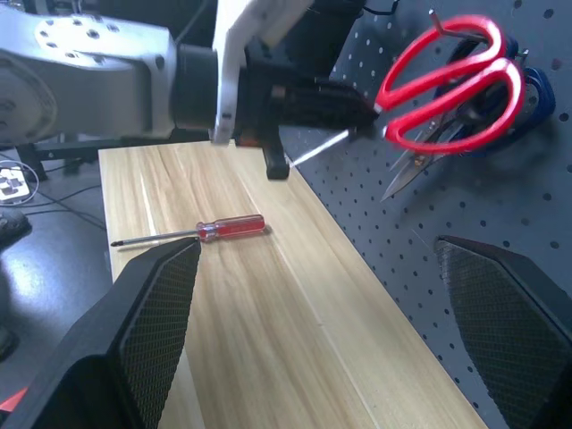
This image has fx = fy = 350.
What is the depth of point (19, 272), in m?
1.043
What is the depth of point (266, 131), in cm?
24.4
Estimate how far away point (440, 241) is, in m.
0.102
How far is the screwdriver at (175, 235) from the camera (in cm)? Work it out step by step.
Real size: about 18.9 cm
Edge pixels: (111, 244), (265, 223)
Apparent size = sqrt((265 - 111)^2 + (244 - 223)^2) = 155 px
Depth = focal length * real size / apparent size = 350 * 18.9 / 155 = 42.7 cm
